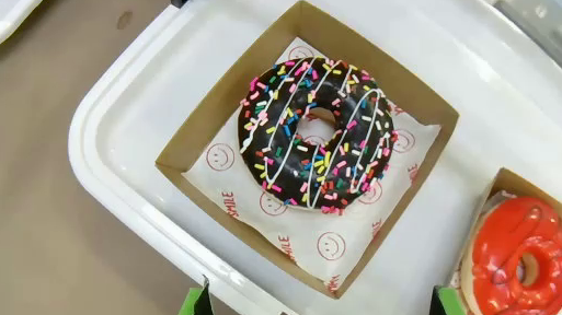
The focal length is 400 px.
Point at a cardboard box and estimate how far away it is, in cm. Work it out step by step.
Pixel: (304, 20)
Endpoints: (240, 239), (381, 50)
Size in pixels = √((381 − 240)² + (239 − 50)²) = 236 px
Physical size ≈ 14.3 cm
Depth = focal length × physical size / size in pixels = 400 × 14.3 / 236 = 24.2 cm
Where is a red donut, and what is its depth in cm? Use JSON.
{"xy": [517, 266], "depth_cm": 23.1}
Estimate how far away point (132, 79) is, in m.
0.227
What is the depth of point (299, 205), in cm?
22.1
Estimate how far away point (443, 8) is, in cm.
28.7
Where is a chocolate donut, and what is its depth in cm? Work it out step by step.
Pixel: (308, 175)
Endpoints: (239, 118), (391, 147)
Size in pixels = √((391 − 239)² + (147 − 118)²) = 155 px
Physical size ≈ 8.9 cm
Depth = focal length × physical size / size in pixels = 400 × 8.9 / 155 = 23.0 cm
